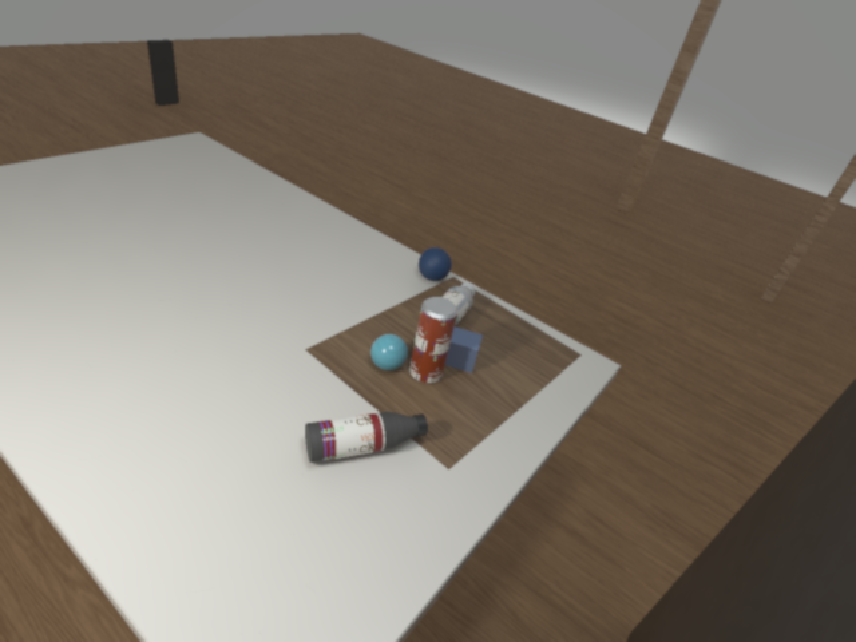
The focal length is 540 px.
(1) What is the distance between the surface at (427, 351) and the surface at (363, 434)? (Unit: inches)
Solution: 6.7
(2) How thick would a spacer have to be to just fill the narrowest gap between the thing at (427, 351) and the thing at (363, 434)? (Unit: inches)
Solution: 3.6
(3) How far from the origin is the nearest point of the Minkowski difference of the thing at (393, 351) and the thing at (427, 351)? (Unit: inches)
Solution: 0.3
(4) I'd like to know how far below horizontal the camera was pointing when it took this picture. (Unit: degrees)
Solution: 37
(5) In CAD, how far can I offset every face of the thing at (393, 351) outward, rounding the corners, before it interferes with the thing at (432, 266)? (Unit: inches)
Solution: 8.8
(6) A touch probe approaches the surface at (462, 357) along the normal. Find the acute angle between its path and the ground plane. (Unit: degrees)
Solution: 0
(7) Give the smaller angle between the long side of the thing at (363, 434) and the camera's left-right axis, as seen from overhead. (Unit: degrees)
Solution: 20
